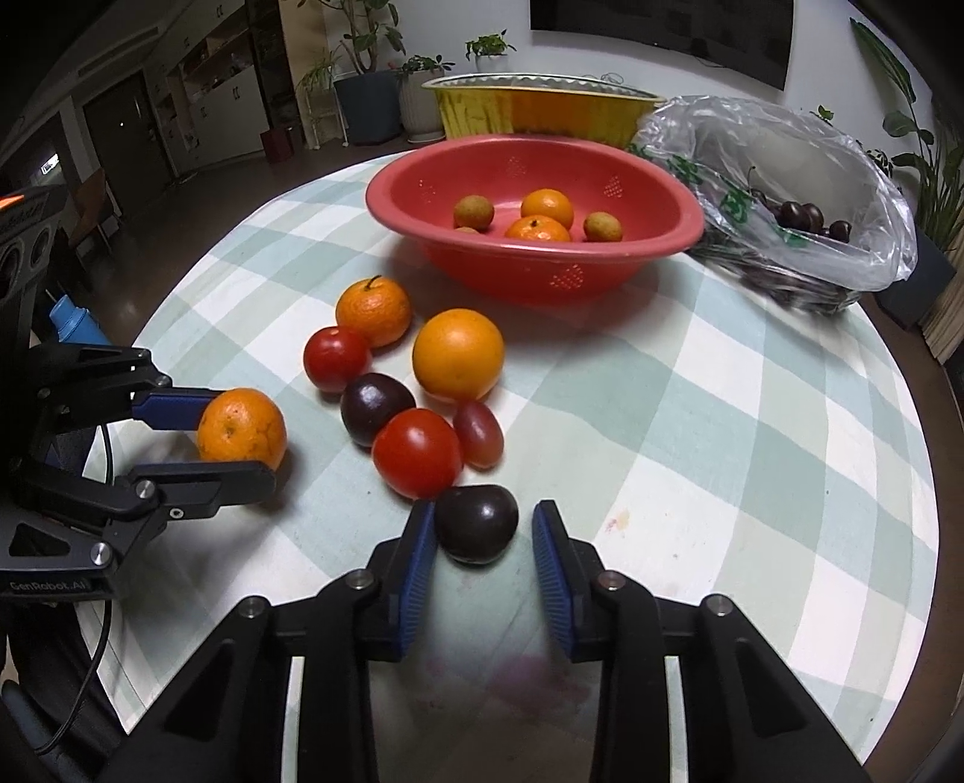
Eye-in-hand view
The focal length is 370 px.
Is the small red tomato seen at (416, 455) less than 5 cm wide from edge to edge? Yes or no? yes
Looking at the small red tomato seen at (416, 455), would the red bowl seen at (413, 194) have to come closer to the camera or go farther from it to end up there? closer
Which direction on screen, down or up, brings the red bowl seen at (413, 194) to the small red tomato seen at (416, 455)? down
